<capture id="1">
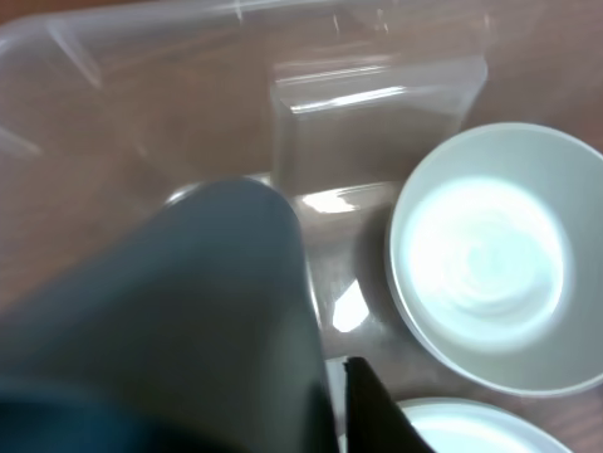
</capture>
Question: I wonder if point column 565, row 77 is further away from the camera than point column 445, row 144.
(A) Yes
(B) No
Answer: A

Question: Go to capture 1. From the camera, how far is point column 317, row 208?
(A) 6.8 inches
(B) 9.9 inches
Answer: B

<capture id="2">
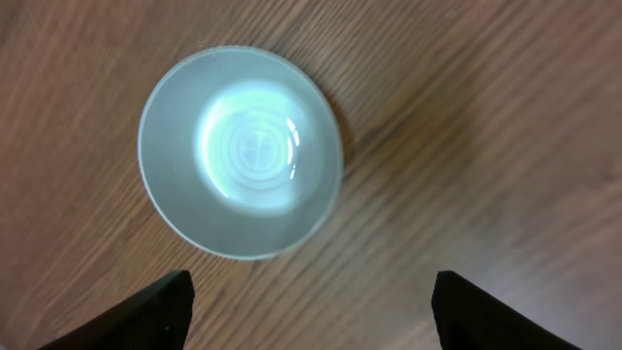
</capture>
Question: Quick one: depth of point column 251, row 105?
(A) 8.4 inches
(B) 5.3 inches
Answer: A

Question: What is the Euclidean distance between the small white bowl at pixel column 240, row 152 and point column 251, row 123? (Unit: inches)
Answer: 0.9 inches

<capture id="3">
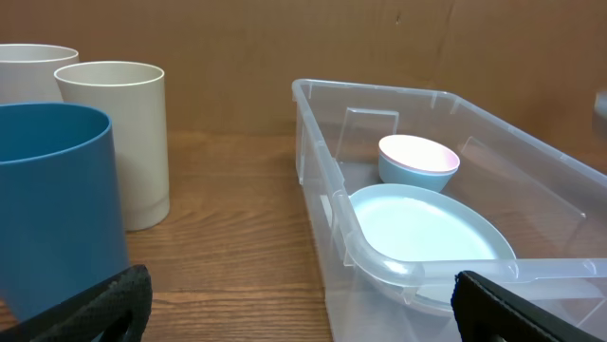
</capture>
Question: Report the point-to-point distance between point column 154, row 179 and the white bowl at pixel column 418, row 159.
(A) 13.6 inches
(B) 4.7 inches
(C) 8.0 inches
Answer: A

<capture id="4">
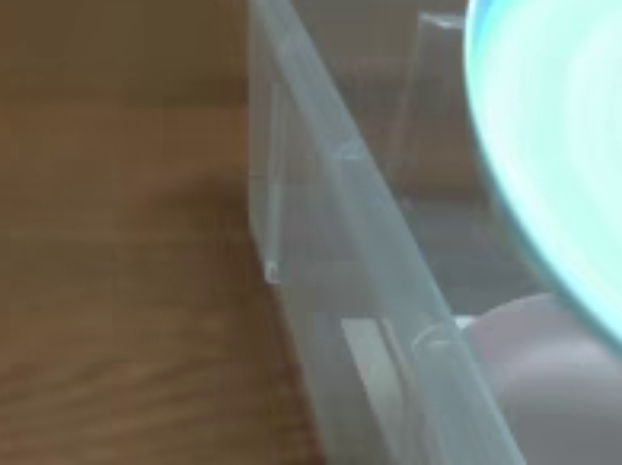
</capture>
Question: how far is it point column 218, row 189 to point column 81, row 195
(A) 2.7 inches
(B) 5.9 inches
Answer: A

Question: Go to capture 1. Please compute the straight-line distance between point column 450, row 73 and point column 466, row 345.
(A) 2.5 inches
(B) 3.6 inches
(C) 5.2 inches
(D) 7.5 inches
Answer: C

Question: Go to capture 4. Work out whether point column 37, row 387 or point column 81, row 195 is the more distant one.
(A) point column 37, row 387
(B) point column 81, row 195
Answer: B

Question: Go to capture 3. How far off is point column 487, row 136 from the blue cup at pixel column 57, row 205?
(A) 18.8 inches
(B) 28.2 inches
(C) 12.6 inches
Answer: A

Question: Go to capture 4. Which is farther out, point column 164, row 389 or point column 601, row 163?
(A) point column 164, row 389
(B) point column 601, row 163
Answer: A

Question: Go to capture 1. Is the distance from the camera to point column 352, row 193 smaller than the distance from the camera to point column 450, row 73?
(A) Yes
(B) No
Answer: B

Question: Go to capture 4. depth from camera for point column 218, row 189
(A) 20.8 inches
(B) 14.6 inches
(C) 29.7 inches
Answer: A

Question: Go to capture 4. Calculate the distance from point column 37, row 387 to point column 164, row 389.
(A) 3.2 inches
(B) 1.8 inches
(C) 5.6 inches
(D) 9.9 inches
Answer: B

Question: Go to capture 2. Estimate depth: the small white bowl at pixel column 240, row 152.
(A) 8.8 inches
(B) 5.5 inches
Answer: A

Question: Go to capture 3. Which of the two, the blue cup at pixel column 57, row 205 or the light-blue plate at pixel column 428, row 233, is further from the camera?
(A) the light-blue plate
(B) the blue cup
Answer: A

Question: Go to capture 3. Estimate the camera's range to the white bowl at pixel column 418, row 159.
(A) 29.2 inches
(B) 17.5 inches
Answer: B

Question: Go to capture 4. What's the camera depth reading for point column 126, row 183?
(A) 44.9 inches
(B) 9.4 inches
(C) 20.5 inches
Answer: C

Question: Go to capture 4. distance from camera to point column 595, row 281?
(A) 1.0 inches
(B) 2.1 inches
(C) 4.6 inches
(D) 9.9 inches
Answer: D

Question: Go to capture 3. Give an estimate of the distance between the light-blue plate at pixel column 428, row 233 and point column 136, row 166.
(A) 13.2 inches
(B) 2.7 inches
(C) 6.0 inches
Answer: A

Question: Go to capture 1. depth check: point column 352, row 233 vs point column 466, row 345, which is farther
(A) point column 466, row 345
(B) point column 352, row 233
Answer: B

